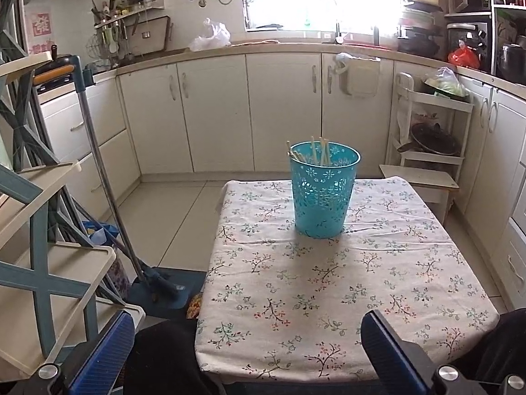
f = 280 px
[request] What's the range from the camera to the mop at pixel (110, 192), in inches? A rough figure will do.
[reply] ~25 inches.
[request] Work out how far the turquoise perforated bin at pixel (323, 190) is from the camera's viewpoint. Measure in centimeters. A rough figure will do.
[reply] ~48 centimeters.
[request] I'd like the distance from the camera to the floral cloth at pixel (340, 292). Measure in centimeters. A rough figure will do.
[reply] ~43 centimeters.
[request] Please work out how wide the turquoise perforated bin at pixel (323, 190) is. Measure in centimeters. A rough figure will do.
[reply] ~12 centimeters.
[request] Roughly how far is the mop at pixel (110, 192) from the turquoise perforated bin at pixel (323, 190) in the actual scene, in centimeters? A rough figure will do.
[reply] ~50 centimeters.
